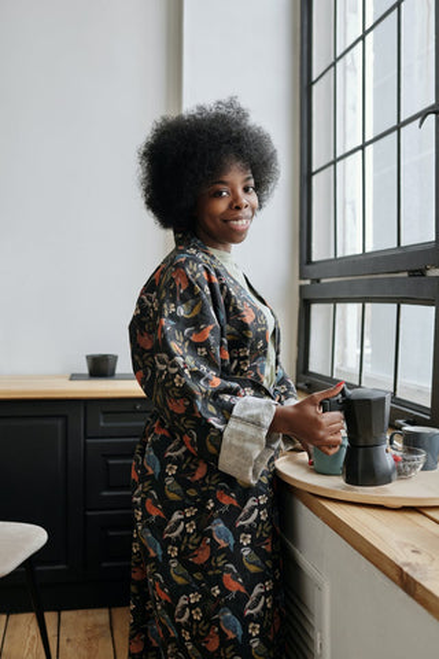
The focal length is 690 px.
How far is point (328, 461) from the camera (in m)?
1.542
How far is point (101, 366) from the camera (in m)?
2.957
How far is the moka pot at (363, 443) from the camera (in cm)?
140.2
